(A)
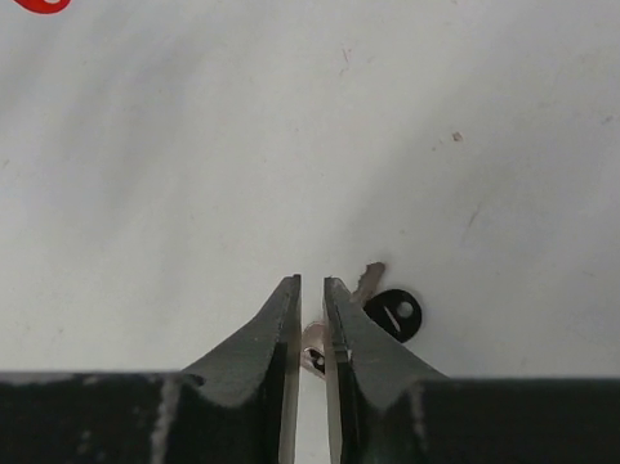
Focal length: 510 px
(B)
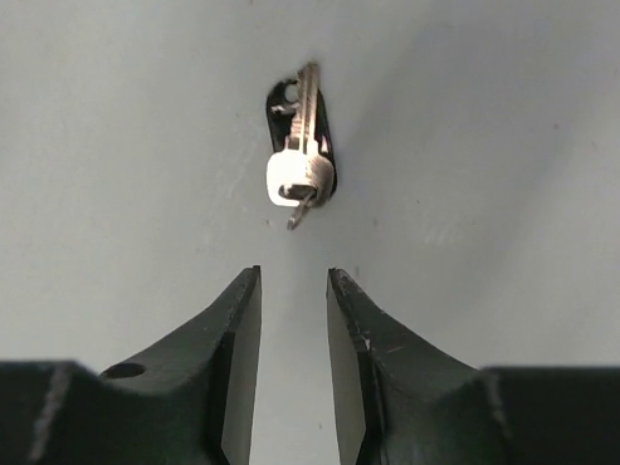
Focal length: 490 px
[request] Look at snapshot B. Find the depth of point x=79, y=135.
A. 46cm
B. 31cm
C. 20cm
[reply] C.
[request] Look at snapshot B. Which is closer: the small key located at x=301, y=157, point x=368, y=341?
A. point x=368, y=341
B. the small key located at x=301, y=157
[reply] A.
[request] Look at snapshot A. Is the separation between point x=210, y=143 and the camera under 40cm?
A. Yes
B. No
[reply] A.
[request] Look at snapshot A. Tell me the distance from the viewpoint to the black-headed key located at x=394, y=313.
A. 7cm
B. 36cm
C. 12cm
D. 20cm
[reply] D.
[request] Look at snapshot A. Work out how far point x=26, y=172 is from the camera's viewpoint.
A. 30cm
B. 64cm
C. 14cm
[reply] A.
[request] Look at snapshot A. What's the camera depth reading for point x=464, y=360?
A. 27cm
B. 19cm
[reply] B.
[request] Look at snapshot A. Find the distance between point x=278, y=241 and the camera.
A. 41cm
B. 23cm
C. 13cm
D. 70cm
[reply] B.
